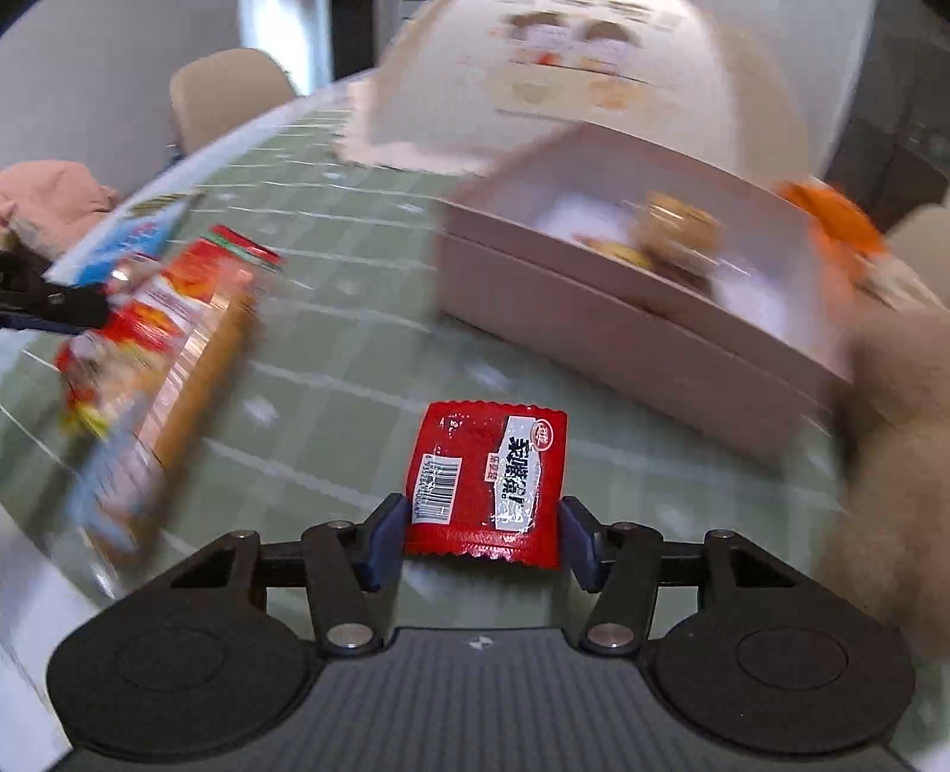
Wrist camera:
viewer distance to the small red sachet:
5.5 inches
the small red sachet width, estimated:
1.9 inches
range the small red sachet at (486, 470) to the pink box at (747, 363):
4.6 inches
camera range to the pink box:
6.3 inches
